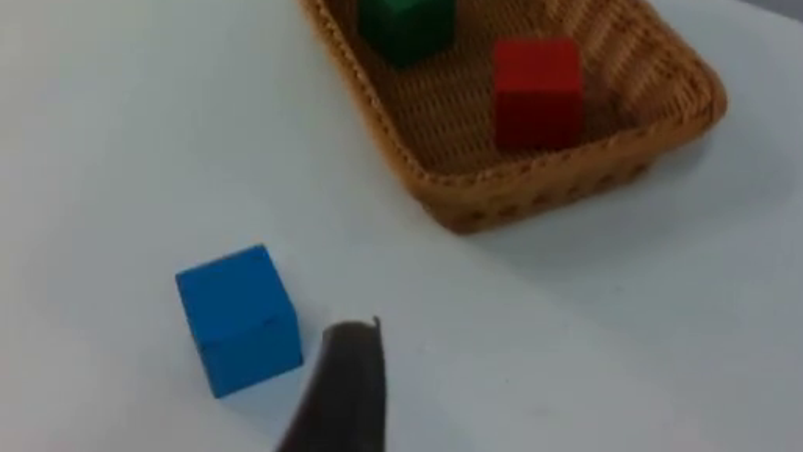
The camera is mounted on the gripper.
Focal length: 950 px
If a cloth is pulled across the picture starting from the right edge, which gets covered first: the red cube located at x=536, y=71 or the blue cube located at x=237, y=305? the red cube
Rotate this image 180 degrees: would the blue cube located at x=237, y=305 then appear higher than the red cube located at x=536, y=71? yes
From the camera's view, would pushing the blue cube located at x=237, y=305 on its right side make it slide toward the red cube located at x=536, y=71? no
